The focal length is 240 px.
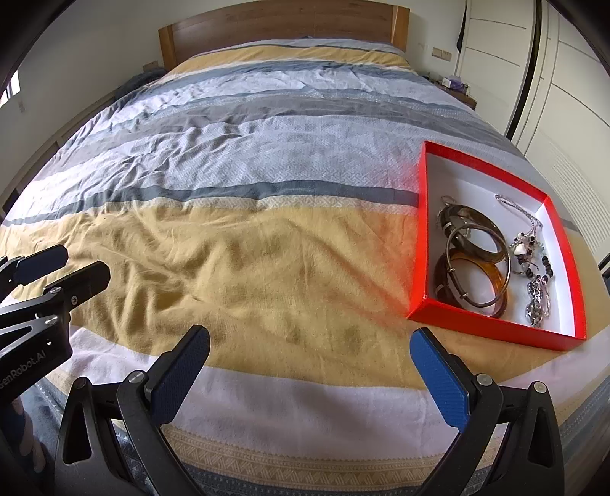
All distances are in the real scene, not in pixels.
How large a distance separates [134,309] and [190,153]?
0.241m

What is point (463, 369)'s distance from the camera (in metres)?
0.067

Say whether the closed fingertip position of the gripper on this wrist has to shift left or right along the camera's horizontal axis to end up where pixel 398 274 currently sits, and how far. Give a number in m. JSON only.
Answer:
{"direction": "right", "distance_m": 0.068}

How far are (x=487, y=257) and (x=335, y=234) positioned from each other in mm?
136

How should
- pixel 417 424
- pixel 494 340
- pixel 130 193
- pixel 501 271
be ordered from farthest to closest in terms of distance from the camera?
1. pixel 130 193
2. pixel 501 271
3. pixel 494 340
4. pixel 417 424

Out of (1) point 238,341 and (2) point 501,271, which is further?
(2) point 501,271

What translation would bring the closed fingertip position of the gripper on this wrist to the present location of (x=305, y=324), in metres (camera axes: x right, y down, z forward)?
(-0.004, 0.005, 0.019)

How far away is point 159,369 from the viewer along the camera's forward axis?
66mm

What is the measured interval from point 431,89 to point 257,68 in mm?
696

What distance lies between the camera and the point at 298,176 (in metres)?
0.237

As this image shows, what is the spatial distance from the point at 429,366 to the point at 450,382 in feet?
0.061

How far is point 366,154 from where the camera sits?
26.4cm

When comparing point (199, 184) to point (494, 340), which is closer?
point (494, 340)

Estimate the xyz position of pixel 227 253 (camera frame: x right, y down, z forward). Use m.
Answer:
(-0.064, -0.005, 0.174)

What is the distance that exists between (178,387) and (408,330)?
141 millimetres

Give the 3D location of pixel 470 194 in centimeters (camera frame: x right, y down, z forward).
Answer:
(19.3, -7.9, 22.8)

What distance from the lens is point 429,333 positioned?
96 millimetres

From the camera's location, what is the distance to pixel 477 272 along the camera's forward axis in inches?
6.75

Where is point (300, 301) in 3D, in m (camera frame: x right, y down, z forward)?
(-0.006, 0.028, 0.157)

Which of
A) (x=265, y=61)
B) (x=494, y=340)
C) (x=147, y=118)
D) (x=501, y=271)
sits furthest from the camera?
(x=265, y=61)

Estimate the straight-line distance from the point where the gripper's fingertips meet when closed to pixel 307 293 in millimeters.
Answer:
35

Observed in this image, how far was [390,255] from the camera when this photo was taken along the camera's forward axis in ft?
0.606

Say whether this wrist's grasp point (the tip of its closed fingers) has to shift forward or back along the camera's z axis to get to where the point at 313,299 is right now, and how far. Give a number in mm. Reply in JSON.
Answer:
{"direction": "forward", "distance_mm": 29}

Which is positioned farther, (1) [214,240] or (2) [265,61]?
(2) [265,61]

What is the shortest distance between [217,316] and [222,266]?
0.040 meters

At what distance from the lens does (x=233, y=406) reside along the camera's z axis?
11.6 cm

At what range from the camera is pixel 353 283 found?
168mm
